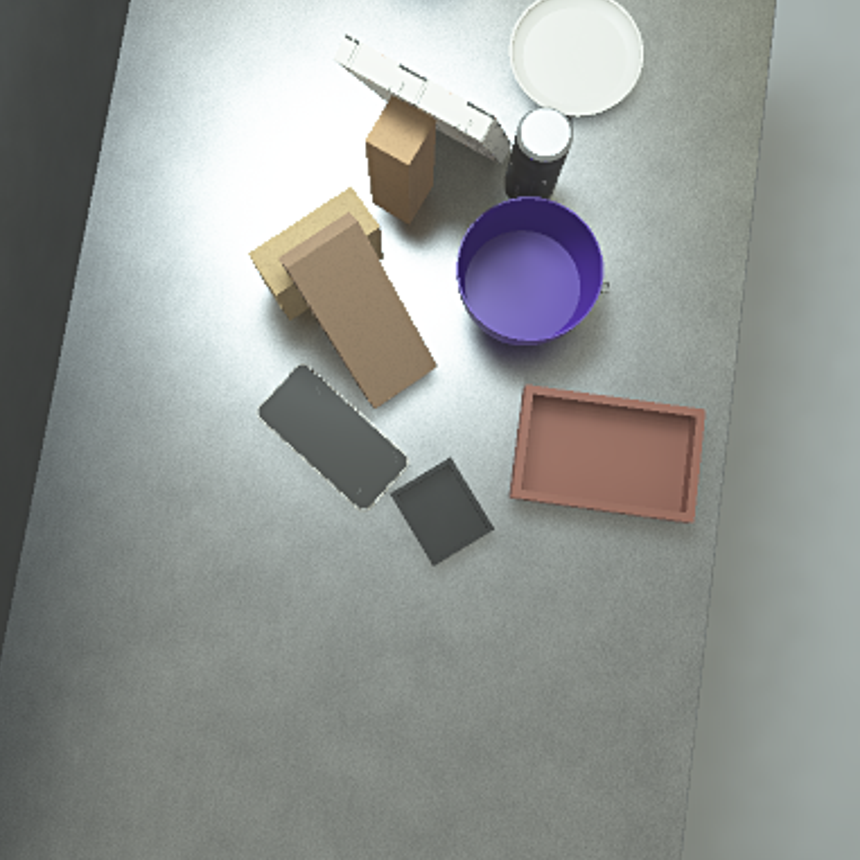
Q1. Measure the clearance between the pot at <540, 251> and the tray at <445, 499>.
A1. 13 cm

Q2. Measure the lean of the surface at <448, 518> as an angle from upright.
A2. 90 degrees

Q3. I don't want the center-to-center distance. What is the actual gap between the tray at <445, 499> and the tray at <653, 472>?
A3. 3 cm

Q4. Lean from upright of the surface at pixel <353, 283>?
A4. 47 degrees

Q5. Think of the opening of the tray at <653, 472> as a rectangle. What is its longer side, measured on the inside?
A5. 16 cm

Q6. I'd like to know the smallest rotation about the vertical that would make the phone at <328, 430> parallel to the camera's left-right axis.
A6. 42 degrees

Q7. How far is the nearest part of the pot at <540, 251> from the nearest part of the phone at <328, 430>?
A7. 14 cm

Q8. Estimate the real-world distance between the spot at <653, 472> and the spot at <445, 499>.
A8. 21 cm

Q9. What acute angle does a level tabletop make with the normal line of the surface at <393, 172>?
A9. 0 degrees

